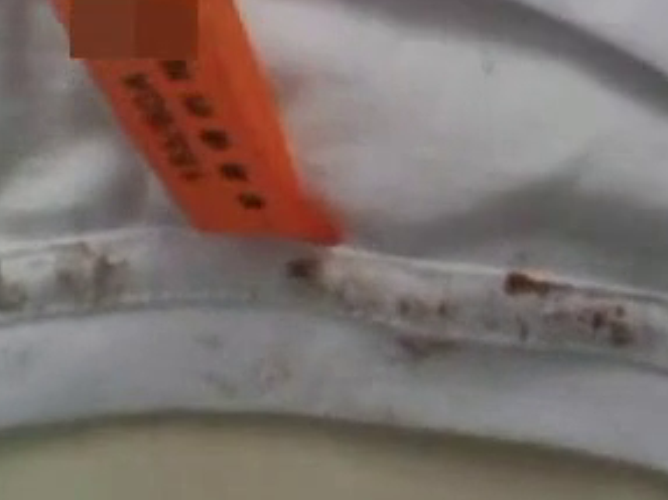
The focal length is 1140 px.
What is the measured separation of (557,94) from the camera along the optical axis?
0.463 ft

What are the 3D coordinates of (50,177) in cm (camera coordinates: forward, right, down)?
(15.1, -3.7, -1.0)

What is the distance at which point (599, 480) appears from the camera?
15.8cm

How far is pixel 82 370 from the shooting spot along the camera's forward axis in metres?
0.159

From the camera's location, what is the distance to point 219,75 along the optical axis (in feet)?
0.430

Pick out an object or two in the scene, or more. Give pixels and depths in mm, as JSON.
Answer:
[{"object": "orange neck tag", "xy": [164, 45], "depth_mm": 128}, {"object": "ribbed collar", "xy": [434, 350], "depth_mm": 155}]

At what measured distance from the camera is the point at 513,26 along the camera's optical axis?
0.454 ft

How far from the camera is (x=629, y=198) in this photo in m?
0.145

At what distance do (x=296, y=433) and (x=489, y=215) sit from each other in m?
0.040

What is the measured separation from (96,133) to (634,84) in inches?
2.69

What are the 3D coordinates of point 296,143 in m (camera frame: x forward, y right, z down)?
(0.145, -0.005, -0.014)

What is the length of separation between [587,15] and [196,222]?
56mm

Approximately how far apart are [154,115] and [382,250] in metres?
0.035

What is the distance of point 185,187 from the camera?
14.6cm

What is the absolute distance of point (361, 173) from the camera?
147mm
